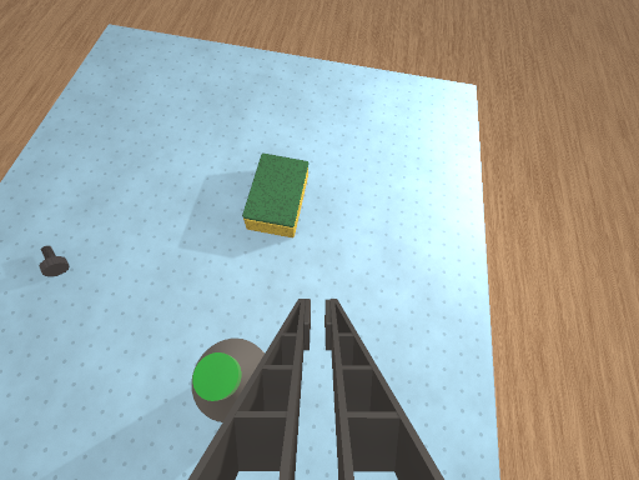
<question>Of the sponge seen at (276, 195) and the spot at pixel (503, 328), which one is farther from the camera? Return JSON.</question>
<answer>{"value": "spot at pixel (503, 328)"}</answer>
<question>So which is further, the bottle seen at (224, 375) or the bolt seen at (53, 263)? Return JSON.</question>
<answer>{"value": "bolt"}</answer>
<question>The spot at pixel (106, 476) or the spot at pixel (230, 133): which one is nearer the camera? Return JSON.</question>
<answer>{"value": "spot at pixel (106, 476)"}</answer>
<question>ok so the spot at pixel (449, 108) and the spot at pixel (265, 329), which one is further away from the camera in this shot
Return JSON.</question>
<answer>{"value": "spot at pixel (449, 108)"}</answer>
<question>More than 1m between the camera and the spot at pixel (383, 319)? Return JSON.</question>
<answer>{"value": false}</answer>
<question>Compute the norm of the vector from the sponge seen at (276, 195) to the spot at pixel (503, 328). (in metres) Return JSON.</question>
<answer>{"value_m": 1.184}</answer>
<question>What's the range from the camera to the spot at pixel (145, 404) (metres)? Return JSON.</question>
<answer>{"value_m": 0.376}</answer>
<question>Work out how far the spot at pixel (383, 319) is from the bottle seen at (224, 375). (in metres) Return JSON.</question>
<answer>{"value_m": 0.261}</answer>
